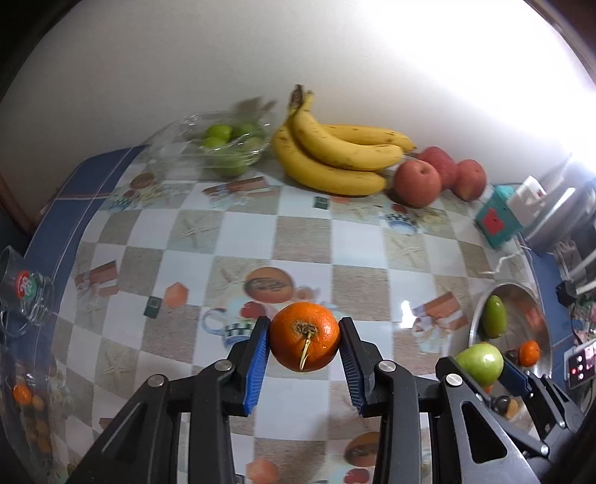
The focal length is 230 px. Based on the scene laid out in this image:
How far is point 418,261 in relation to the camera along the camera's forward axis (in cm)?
26.6

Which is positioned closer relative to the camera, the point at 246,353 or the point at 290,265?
the point at 246,353

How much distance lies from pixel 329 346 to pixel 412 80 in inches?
16.63

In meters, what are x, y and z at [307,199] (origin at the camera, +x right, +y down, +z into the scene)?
(0.007, -0.084, 0.298)

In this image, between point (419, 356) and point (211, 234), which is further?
point (211, 234)

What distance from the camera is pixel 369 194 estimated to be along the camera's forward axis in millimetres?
320

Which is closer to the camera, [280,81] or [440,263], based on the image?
[440,263]

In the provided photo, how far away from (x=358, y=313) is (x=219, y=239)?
0.178 meters

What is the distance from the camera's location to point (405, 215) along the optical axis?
302 mm

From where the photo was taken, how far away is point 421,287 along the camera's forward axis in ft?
0.817

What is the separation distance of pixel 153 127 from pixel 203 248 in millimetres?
339

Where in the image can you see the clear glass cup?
(28, 294)

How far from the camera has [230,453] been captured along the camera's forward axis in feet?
0.139

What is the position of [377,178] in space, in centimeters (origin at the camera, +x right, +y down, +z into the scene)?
(10.6, -11.8, 29.5)

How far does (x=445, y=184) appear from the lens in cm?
31.9

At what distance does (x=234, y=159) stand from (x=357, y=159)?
0.538ft

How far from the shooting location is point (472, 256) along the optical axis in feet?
0.922

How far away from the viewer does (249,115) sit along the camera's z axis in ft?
1.097

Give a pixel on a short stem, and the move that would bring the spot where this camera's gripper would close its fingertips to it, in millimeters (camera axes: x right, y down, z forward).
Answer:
(304,341), offset (2, 0, -34)
